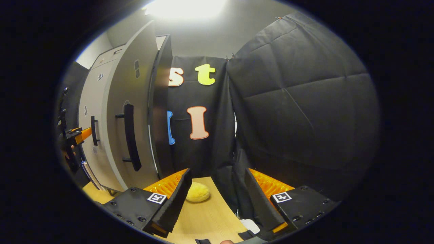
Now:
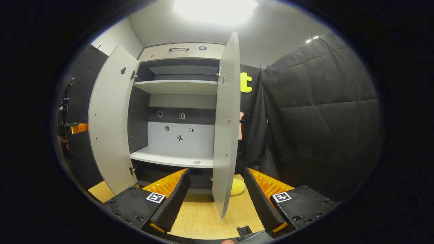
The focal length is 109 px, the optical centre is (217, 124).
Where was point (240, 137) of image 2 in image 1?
[205, 136]
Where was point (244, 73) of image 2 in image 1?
[207, 64]
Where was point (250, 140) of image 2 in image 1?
[217, 138]
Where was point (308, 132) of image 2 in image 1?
[281, 123]
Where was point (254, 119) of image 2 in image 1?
[219, 114]
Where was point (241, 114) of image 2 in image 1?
[203, 109]
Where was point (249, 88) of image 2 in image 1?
[212, 80]
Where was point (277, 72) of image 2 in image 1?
[241, 59]
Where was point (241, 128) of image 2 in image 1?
[205, 125]
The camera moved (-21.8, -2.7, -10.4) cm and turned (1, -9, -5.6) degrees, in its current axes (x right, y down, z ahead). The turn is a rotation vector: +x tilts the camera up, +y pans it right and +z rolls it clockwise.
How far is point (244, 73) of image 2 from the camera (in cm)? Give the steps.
Match in image 1: (207, 64)
Lens distortion: too large to triangulate
Depth ≈ 119.0 cm
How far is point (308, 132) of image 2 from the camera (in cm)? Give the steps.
Match in image 1: (281, 123)
Lens distortion: too large to triangulate
Depth ≈ 59.4 cm
